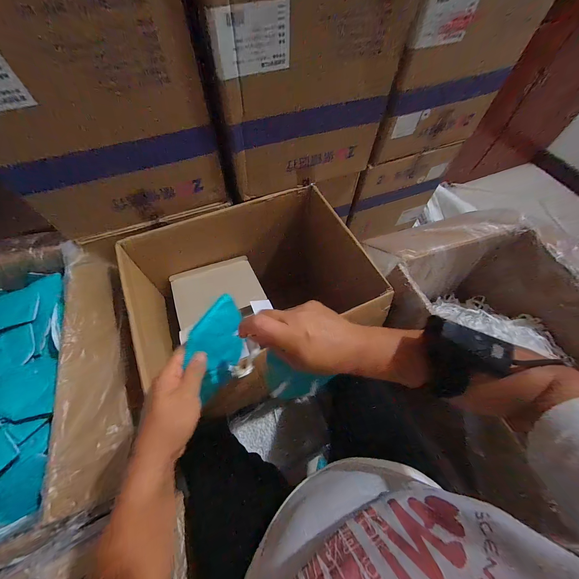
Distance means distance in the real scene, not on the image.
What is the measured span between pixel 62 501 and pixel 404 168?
120.3 cm

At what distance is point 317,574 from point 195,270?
0.77 meters

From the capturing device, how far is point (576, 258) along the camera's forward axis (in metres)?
0.71

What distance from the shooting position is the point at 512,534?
0.563ft

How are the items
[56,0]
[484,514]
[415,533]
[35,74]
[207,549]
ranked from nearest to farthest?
[484,514]
[415,533]
[56,0]
[35,74]
[207,549]

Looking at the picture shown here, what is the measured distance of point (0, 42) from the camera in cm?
34.8

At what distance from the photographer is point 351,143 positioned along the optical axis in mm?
702

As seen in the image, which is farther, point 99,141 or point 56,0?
point 99,141

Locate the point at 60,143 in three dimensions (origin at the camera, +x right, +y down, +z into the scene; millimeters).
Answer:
(-426, -271, 470)

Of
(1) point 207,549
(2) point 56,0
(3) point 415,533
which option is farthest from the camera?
(1) point 207,549

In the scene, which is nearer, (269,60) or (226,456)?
(269,60)

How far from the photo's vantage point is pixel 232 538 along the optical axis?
0.48 meters

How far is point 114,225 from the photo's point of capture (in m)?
0.62

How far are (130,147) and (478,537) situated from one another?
748 millimetres

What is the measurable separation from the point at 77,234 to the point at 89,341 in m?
0.27

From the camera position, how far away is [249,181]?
26.50 inches

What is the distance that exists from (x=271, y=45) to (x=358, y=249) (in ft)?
1.48

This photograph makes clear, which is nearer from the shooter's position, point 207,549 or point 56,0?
point 56,0

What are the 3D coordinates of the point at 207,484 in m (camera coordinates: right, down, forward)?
(-0.167, 0.397, 0.515)

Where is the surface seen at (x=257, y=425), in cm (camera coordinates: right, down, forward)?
(-11.2, 48.1, 89.0)

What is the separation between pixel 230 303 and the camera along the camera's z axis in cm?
33.3

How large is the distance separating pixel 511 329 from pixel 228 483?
2.791 feet

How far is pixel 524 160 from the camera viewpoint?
150.3 centimetres
